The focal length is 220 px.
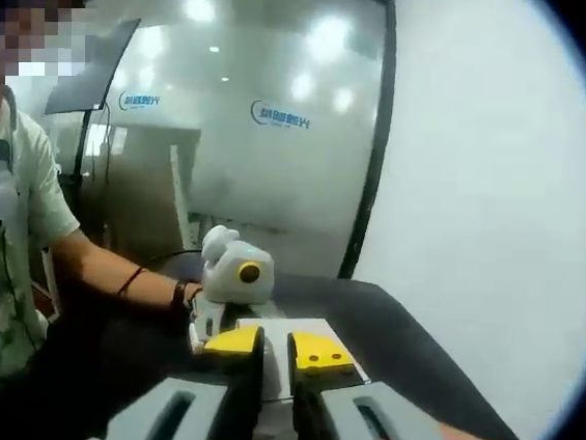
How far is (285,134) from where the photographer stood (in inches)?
33.04

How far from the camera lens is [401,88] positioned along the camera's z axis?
75.8cm

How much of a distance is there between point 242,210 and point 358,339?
2.203ft

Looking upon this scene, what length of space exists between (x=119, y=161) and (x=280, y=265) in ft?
2.96

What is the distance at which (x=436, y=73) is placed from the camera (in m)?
0.53

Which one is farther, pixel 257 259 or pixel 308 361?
pixel 257 259

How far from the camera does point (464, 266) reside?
40.6 cm

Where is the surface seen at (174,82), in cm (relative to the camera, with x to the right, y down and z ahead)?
(-49.9, -60.8, 71.3)

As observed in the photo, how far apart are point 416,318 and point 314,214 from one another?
582 millimetres

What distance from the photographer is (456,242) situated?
17.57 inches

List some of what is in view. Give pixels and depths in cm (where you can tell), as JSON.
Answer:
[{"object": "glass partition", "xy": [260, 136]}, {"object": "dark tabletop", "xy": [405, 344], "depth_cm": 39.1}]

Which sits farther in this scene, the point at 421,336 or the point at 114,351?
the point at 421,336

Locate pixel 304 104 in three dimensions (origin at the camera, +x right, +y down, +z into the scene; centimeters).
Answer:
(5.3, -48.0, 82.0)

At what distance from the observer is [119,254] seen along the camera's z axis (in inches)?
33.03

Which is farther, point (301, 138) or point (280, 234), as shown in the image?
point (280, 234)

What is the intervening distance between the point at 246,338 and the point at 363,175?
0.93m

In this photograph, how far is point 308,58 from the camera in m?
0.77

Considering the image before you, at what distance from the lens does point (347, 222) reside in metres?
0.96
